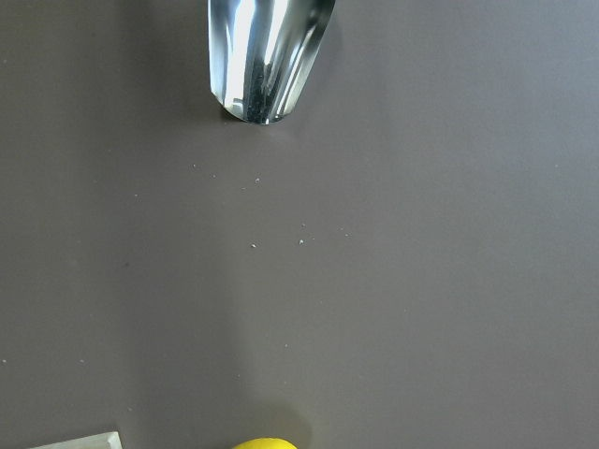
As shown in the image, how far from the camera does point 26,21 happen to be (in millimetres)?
357

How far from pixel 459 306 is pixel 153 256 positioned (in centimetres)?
25.6

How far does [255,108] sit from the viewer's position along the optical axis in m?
0.346

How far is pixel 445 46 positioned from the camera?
14.01 inches

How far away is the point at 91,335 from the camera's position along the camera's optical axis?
0.359 metres

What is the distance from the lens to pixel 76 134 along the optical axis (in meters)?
0.358

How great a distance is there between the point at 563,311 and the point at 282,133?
27.6cm

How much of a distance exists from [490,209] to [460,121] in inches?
3.02

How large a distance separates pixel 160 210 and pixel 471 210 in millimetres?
257

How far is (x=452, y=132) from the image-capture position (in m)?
0.357

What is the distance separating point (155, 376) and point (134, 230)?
12.3cm

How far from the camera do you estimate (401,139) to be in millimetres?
357

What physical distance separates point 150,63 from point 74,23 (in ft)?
0.233

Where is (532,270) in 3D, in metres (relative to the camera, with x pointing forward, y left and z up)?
(0.358, -0.191, -0.039)

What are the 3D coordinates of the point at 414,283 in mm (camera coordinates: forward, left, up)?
(358, -94, -50)

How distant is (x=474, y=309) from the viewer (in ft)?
1.174

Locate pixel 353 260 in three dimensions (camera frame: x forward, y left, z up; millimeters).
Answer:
(358, -44, -31)

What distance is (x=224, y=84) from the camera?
337 mm
